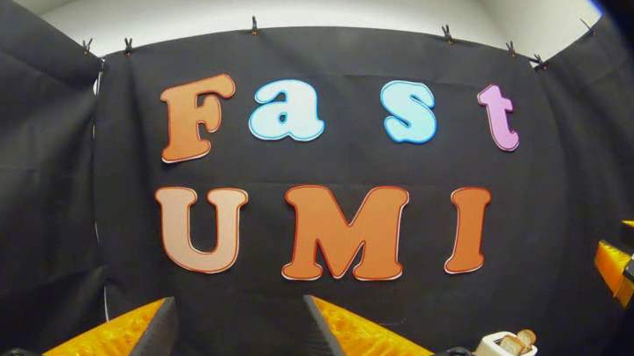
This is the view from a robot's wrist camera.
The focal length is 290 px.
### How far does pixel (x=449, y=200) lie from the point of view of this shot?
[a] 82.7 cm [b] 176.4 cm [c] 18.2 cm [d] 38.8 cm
[a] 82.7 cm

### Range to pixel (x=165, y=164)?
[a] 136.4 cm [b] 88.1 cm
[b] 88.1 cm

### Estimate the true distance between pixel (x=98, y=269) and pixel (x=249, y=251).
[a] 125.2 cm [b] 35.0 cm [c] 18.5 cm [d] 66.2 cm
[d] 66.2 cm

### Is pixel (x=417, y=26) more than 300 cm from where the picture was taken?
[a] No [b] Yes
[a] No

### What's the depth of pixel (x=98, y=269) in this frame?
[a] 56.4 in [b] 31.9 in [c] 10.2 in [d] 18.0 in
[b] 31.9 in

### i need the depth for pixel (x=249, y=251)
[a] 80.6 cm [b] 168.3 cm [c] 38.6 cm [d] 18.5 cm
[a] 80.6 cm

